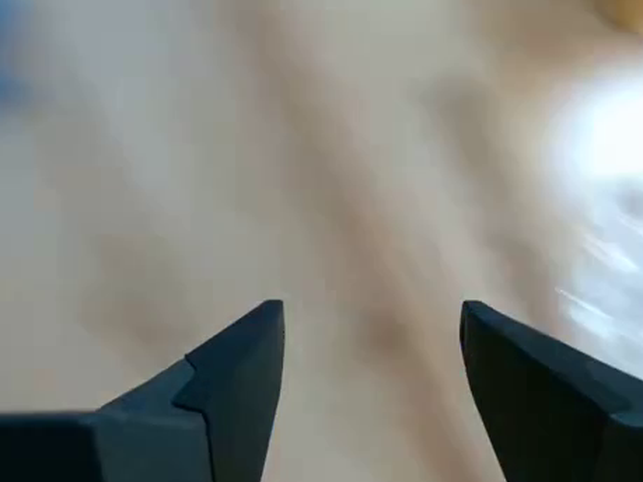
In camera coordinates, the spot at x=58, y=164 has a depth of nineteen centimetres.
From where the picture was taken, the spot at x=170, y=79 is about twenty-one centimetres away.
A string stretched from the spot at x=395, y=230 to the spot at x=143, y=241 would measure thirteen centimetres.
